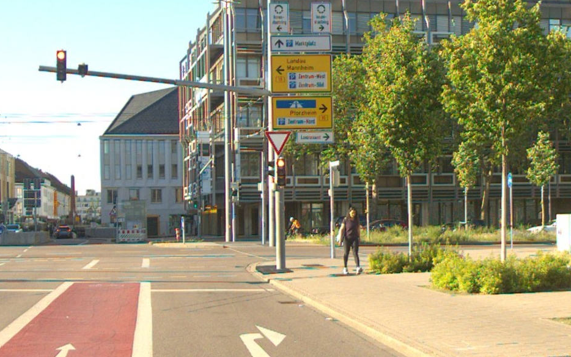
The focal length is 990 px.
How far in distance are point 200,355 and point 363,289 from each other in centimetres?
918

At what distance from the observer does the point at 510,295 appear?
694 inches

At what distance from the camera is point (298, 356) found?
11619 millimetres

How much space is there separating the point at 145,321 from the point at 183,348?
10.4 ft

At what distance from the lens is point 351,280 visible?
23.4m

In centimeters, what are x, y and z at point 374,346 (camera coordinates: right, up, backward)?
(113, -203, -1246)

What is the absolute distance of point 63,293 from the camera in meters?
21.2

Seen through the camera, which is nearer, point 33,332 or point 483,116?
point 33,332

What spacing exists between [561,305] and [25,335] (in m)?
8.18

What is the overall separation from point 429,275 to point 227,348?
494 inches

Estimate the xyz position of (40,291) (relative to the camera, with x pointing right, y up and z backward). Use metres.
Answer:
(-5.38, -2.37, -21.76)

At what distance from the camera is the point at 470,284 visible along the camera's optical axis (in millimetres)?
18708

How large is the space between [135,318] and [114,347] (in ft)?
12.2

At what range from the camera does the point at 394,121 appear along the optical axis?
26.4 metres

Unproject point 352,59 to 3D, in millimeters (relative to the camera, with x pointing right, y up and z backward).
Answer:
(5223, 8820, -77417)

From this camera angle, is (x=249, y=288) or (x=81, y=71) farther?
(x=81, y=71)

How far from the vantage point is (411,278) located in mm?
23182

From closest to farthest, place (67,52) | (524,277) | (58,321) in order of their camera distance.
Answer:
(58,321) → (524,277) → (67,52)

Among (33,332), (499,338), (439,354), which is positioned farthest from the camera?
(33,332)

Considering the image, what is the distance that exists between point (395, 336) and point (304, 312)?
183 inches

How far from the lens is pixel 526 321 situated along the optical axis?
44.6ft

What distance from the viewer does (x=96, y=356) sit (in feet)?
37.8

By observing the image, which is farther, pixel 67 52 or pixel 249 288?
pixel 67 52
